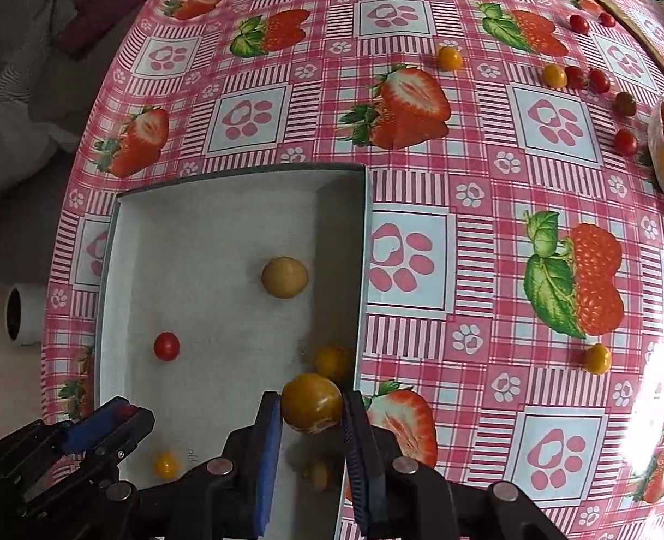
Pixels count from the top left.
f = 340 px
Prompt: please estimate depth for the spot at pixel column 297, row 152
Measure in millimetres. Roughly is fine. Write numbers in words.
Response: Two hundred forty-five millimetres

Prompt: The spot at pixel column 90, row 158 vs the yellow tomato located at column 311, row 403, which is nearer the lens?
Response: The yellow tomato located at column 311, row 403

